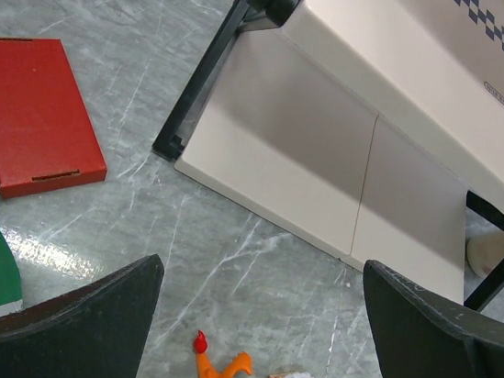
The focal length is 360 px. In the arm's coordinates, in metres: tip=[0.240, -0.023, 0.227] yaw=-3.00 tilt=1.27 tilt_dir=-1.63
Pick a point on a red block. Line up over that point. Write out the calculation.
Red block: at (40, 146)
Going straight down, the gripper lands at: (137, 306)
Error right in the picture ≈ -0.100 m
Error up in the picture ≈ 0.118 m
Picture right, in the arm's axes = (cos(yaw), sin(yaw)) = (cos(-3.00), sin(-3.00)) = (-0.990, -0.141)
Picture up, in the arm's axes = (-sin(yaw), cos(yaw)) = (0.141, -0.990)
Move = error right · picture right + error up · picture up = -0.100 · (-0.990, -0.141) + 0.118 · (0.141, -0.990) = (0.116, -0.103) m
New position = tip + move = (0.240, -0.023) + (0.116, -0.103) = (0.356, -0.126) m
Distance to move = √(0.116² + (-0.103)²) = 0.155 m
Already lined up (within 0.02 m)? 0.155 ≥ 0.02, so no
